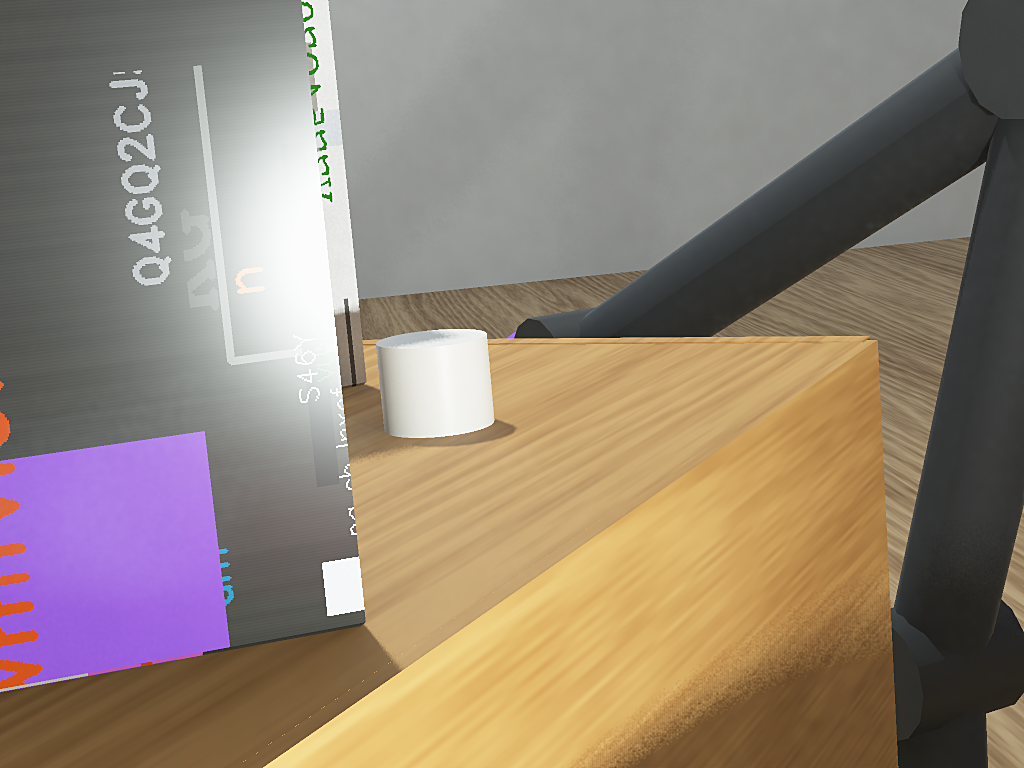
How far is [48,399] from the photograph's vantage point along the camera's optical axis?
285mm

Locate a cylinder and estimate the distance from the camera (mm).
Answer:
[435, 383], 455 mm

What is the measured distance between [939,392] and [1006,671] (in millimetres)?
138

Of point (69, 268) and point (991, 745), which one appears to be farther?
point (991, 745)

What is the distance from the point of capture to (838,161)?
76.6 cm

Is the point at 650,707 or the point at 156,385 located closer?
the point at 156,385

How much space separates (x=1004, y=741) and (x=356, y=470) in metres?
0.71

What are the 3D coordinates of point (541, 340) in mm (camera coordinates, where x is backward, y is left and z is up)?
(-595, -10, 14)

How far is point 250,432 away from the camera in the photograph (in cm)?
29.6

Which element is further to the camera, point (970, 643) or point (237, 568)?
point (970, 643)

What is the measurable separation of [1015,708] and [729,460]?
2.390 ft

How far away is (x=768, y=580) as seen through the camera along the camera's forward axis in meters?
0.45

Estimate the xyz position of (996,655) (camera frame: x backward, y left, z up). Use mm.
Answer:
(-805, -218, -122)

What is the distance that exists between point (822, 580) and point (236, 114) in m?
0.26

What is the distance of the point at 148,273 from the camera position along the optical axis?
0.29m

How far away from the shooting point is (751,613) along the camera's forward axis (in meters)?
0.44

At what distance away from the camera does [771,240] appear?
0.80 m

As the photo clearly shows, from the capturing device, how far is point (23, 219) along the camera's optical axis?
0.917 feet
